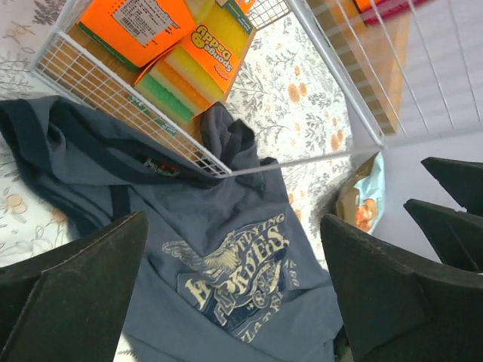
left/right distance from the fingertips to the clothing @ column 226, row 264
left by 0.011 metres

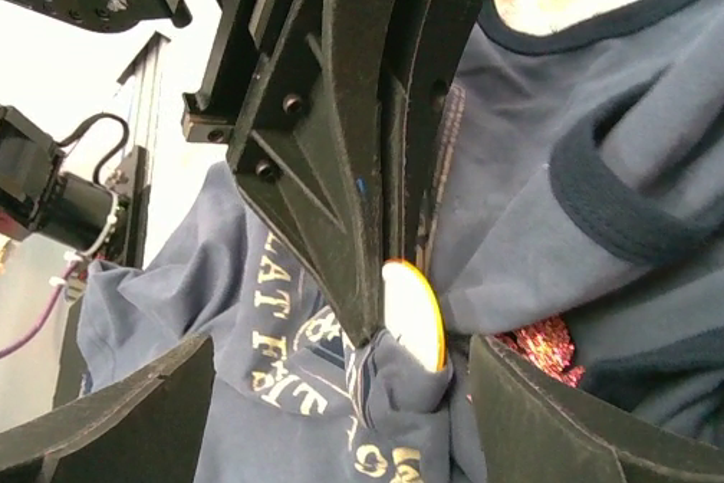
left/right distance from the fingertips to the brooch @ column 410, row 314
right by 0.020 metres

